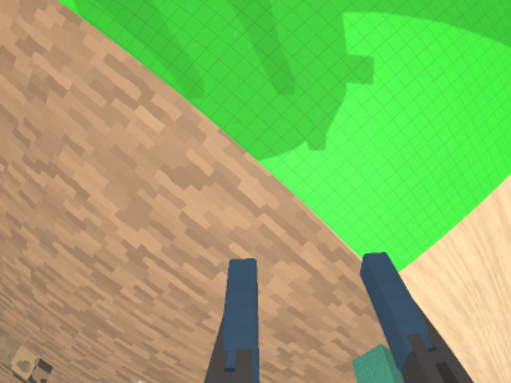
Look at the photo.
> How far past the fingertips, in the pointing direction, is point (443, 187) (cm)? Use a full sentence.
Projected onto the approach axis, the distance from the fingertips to point (443, 187) comes to 8 centimetres.
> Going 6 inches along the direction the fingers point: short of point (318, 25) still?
no
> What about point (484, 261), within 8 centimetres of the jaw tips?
no
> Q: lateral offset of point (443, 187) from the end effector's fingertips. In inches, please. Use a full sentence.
To line the gripper up with point (443, 187), it needs to move 4 inches to the right.
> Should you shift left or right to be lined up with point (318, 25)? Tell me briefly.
In this image, point (318, 25) sits on the gripper's right.
